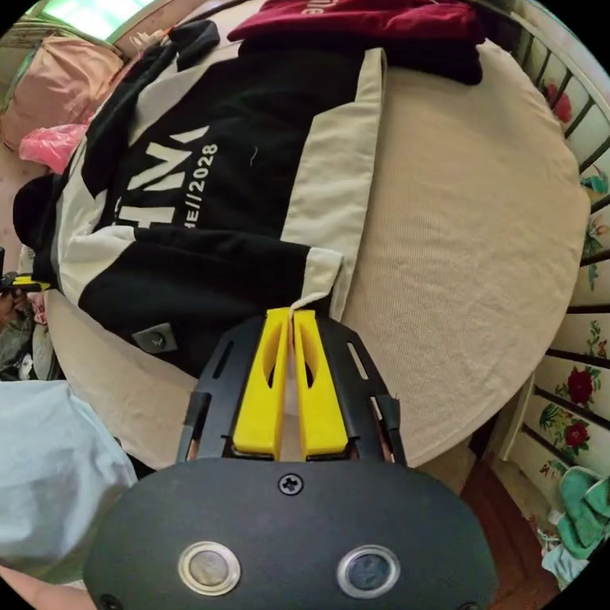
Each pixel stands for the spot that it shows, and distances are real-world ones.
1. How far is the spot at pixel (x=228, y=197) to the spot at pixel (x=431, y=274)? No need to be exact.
8 in
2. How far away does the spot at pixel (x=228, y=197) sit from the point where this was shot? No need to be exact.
8 in
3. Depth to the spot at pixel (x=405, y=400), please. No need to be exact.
7 in
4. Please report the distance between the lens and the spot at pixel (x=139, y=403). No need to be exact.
9 in
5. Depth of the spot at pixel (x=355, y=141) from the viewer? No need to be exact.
7 in
